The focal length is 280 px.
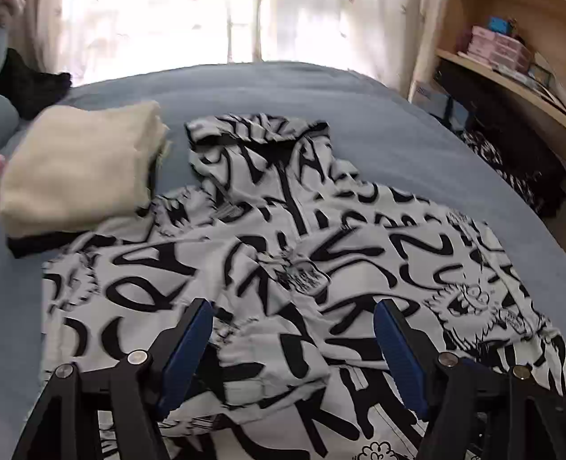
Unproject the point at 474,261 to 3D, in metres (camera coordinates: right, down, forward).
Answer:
(0.274, 0.046, 0.324)

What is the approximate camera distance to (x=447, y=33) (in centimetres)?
89.2

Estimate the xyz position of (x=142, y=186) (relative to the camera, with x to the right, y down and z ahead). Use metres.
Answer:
(-0.189, -0.059, 0.333)

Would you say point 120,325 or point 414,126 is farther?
point 414,126

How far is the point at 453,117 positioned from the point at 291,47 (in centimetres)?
80.9

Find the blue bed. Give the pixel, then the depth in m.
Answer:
(403, 131), 0.642 m

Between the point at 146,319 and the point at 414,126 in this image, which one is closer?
the point at 146,319

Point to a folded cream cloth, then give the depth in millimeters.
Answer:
(81, 167), 298 millimeters

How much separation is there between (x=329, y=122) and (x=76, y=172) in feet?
1.746

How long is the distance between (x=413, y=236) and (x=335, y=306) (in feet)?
0.575

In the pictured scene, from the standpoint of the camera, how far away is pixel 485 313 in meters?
0.255

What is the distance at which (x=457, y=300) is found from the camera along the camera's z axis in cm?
27.4

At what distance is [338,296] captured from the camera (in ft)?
0.863

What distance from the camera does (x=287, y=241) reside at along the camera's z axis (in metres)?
0.336

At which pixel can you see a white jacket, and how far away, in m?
(291, 234), 0.344 m

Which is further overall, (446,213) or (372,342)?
(446,213)

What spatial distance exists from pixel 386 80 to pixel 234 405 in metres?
1.396

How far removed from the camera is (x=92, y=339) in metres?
0.198

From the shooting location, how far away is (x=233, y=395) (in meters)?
0.180

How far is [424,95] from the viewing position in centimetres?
114.3

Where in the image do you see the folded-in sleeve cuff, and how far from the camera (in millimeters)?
(274, 359), 195 millimeters
